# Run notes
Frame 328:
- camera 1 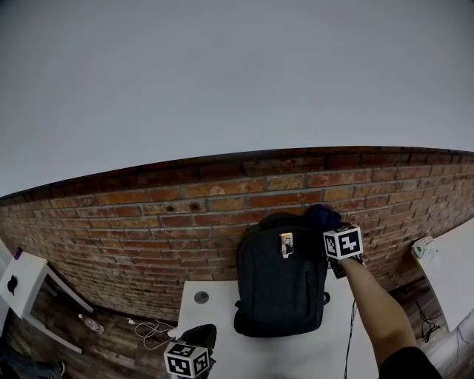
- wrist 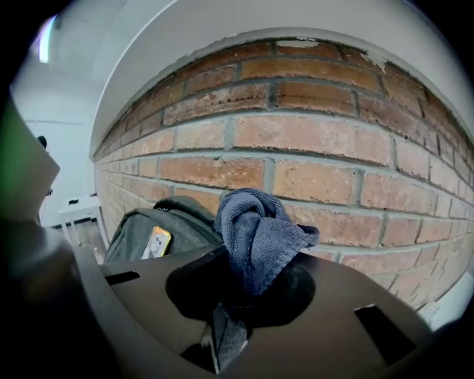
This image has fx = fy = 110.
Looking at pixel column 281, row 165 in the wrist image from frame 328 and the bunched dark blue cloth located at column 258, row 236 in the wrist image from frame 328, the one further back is pixel column 281, row 165 in the wrist image from frame 328.
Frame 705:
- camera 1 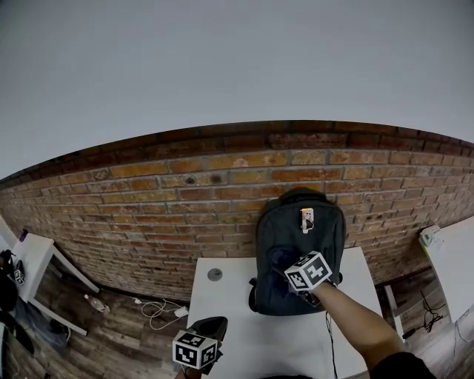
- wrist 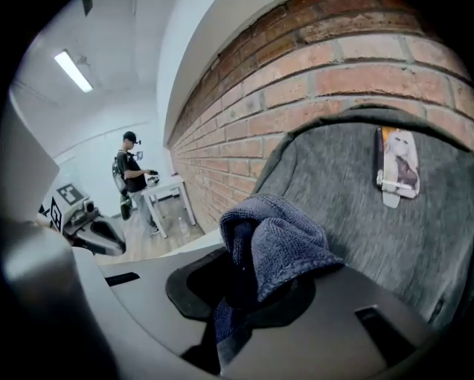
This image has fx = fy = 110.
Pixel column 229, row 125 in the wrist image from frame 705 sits 35.5 cm from the camera.
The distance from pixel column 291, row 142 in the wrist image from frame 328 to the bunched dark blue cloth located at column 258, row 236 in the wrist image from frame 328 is 11.4 cm.
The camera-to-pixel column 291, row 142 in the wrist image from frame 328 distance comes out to 12.7 cm.
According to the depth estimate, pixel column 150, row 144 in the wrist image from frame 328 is 22.7 cm from the camera.
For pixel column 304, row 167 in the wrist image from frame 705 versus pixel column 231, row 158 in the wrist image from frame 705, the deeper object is pixel column 231, row 158 in the wrist image from frame 705.
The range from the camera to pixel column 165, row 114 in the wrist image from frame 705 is 72.3 cm.
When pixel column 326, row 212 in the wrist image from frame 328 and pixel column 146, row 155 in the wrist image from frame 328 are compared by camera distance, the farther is pixel column 146, row 155 in the wrist image from frame 328.
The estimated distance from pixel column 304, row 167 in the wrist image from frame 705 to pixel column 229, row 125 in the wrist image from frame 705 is 32.8 cm.
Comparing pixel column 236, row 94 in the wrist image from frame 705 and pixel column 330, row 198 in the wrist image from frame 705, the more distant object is pixel column 236, row 94 in the wrist image from frame 705.
